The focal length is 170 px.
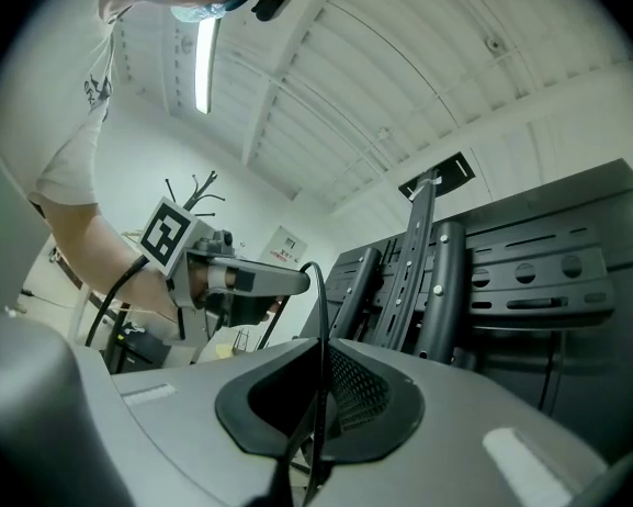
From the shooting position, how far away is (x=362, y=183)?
1946 mm

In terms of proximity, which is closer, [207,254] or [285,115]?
[207,254]

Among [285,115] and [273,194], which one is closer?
[285,115]

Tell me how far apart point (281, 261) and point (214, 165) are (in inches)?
67.77

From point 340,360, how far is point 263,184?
8.493 feet

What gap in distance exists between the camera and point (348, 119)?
4.365ft

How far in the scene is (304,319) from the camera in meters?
2.084

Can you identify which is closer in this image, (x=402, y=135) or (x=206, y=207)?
(x=402, y=135)

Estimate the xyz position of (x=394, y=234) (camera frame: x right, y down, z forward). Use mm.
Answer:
(1202, -305, 2404)

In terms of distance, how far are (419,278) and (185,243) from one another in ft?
1.180

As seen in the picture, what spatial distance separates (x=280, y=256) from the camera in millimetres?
2082

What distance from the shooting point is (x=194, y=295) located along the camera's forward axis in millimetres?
141

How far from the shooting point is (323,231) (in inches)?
96.69

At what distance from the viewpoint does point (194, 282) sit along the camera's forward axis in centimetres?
14.3

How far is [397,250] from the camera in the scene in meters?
0.494

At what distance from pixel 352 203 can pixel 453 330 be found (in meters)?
2.073

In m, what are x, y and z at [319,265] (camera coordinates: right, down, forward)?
(0.046, 0.162, 2.319)

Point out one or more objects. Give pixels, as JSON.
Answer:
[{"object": "cable", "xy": [319, 394]}]
